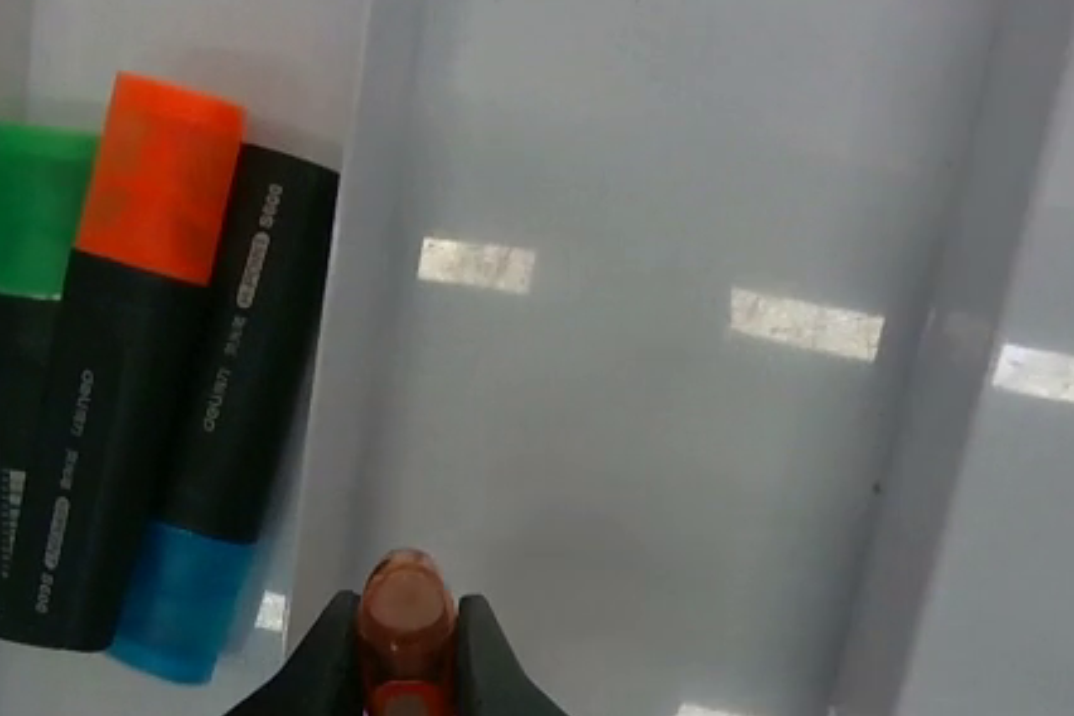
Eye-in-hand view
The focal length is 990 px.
* **the orange cap near <172, 142> aperture needed (centimetres):** 2.3
